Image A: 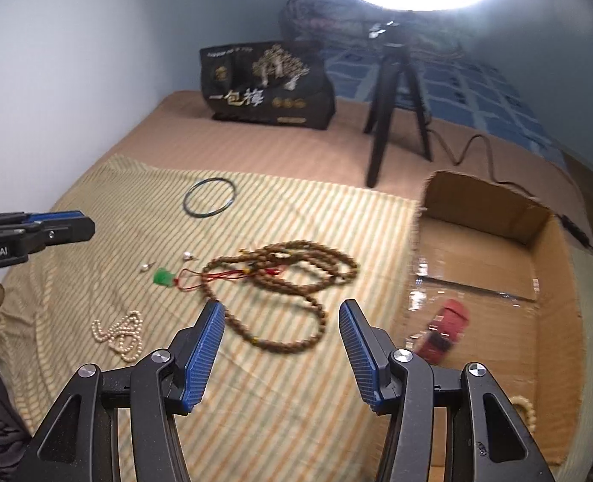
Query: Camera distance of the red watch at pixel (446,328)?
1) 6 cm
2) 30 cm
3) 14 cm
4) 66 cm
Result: 3
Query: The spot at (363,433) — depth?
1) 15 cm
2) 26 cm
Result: 1
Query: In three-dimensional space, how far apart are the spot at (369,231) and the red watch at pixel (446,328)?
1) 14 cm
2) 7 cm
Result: 1
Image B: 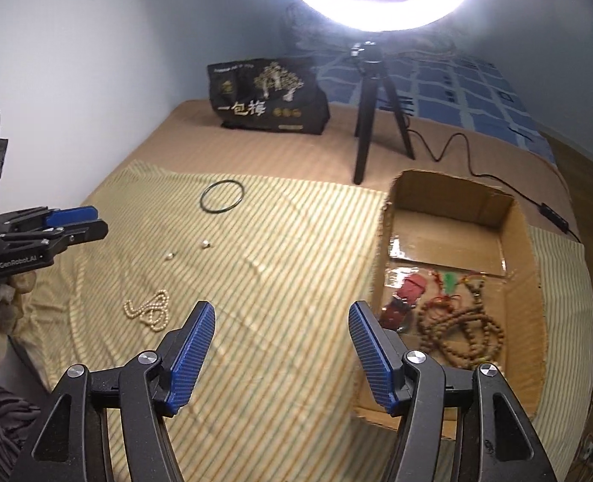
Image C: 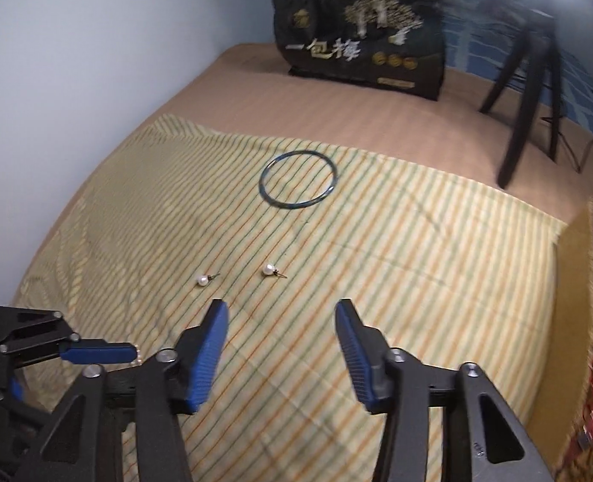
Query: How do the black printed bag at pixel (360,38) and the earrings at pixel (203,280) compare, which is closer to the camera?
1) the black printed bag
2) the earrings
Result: 2
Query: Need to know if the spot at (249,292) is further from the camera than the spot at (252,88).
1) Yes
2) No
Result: 2
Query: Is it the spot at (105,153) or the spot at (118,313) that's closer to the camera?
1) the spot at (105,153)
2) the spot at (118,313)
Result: 2
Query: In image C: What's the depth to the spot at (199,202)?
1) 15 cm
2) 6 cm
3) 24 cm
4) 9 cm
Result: 3
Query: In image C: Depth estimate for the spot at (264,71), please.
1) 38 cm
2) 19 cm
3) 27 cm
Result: 1
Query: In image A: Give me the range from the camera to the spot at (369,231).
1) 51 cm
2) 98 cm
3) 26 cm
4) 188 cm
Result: 3
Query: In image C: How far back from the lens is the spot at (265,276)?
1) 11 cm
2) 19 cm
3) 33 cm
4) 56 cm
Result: 2
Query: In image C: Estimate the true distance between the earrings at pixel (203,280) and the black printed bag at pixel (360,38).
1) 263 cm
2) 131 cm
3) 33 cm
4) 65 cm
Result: 3
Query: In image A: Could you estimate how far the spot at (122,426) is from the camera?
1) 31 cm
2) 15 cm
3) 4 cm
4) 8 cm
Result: 2
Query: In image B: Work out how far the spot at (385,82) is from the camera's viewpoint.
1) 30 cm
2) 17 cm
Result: 1
